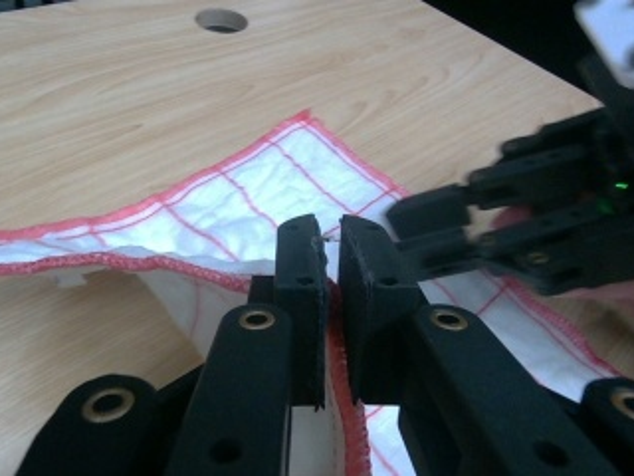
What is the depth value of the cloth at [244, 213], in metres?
0.256 metres.
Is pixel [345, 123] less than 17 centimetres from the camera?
Nope.
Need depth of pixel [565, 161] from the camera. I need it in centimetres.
19.4 centimetres.
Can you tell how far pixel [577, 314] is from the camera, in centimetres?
25.9 centimetres.
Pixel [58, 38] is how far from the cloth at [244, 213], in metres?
0.240 metres.
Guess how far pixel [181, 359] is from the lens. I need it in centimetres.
19.5 centimetres.
